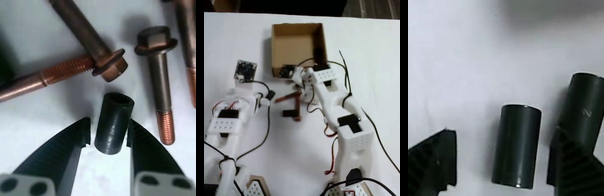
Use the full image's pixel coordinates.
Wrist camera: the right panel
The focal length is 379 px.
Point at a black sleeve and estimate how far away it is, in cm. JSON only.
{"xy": [515, 144], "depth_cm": 15.6}
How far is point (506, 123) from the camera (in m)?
0.160
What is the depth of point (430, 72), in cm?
18.3
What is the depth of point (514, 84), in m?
0.177
